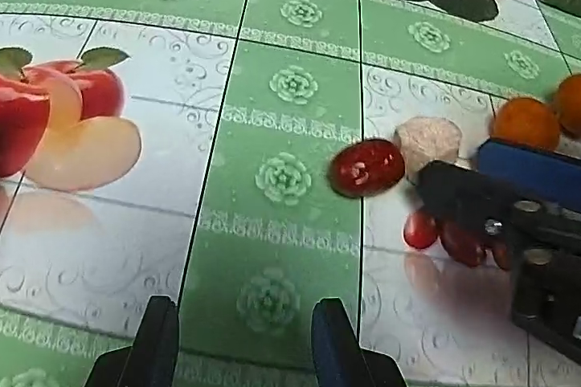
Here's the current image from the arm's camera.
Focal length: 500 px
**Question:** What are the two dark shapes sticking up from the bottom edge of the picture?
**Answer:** They look like the two fingers of a gripper.

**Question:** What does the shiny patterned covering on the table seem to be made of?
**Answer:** Plastic or vinyl

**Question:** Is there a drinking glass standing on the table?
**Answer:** No, there is no drinking glass on the table.

**Question:** From where this photo was taken, how far away is the item seen at 366,168, in m?
**Answer:** 0.171

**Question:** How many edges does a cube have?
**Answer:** A cube has twelve edges.

**Question:** need width of the item seen at 366,168
Report lengths in m.
**Answer:** 0.020

